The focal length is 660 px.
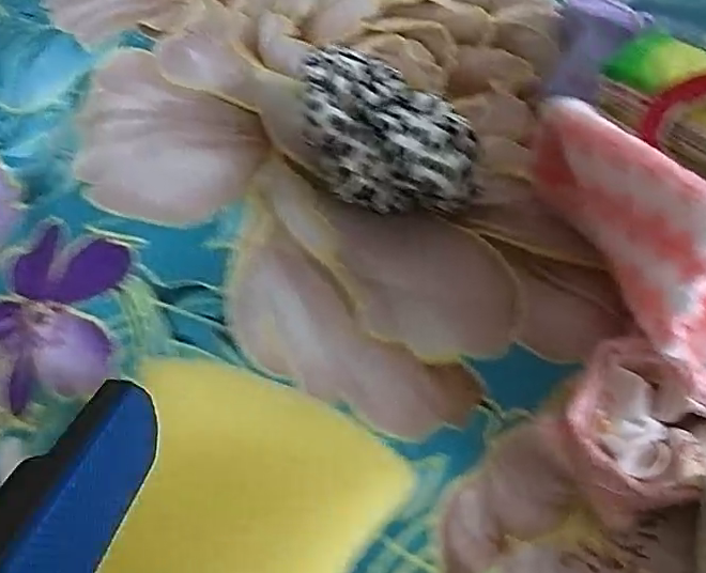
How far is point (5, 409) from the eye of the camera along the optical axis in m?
0.191

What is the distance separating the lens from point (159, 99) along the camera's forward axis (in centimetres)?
27.5

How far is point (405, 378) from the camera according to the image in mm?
206

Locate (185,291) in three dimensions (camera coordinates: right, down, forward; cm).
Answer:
(-5.7, 0.3, 22.1)

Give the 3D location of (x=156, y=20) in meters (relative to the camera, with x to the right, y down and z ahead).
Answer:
(-0.104, -0.132, 0.307)

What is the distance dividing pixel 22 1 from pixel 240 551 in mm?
332

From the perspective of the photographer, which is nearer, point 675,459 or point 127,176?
point 675,459

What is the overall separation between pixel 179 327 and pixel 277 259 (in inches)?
1.72

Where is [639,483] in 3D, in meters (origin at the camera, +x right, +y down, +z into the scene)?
(0.076, 0.056, 0.163)

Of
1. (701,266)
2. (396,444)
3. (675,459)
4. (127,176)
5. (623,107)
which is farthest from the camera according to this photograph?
(127,176)

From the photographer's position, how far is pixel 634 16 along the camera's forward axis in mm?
280

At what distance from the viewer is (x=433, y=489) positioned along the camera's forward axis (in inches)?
7.20

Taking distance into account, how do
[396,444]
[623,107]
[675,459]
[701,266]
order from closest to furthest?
[701,266], [675,459], [396,444], [623,107]

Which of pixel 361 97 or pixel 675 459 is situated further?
pixel 361 97

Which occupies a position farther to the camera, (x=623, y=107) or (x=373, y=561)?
(x=623, y=107)

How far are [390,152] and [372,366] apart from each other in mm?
69

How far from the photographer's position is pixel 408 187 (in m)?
0.215

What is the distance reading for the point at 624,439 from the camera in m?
0.169

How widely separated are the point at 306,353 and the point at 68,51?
0.201 m

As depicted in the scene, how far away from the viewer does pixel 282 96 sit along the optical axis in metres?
0.280

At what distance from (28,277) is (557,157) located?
0.633 feet

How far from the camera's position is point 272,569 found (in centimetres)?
14.2

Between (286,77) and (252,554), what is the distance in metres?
0.212
